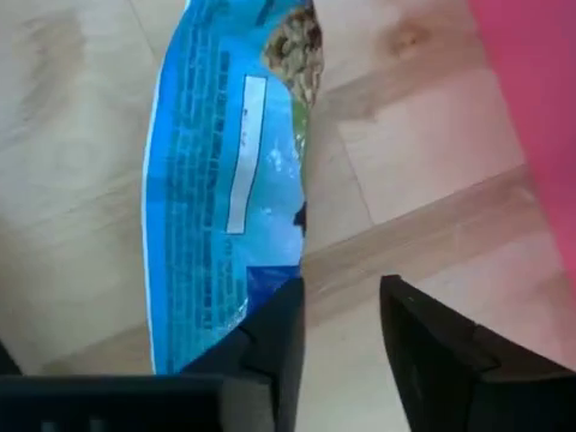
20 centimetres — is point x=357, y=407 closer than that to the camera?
Yes
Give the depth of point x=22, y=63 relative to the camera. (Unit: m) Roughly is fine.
Roughly 0.12 metres.
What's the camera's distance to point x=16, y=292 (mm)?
The camera is 134 millimetres from point x=16, y=292.
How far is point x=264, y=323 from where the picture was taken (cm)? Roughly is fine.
About 8 centimetres from the camera.
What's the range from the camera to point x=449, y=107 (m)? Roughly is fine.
That's 0.14 metres.
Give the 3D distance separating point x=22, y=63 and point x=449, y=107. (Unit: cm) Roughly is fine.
Roughly 14 centimetres in a straight line.
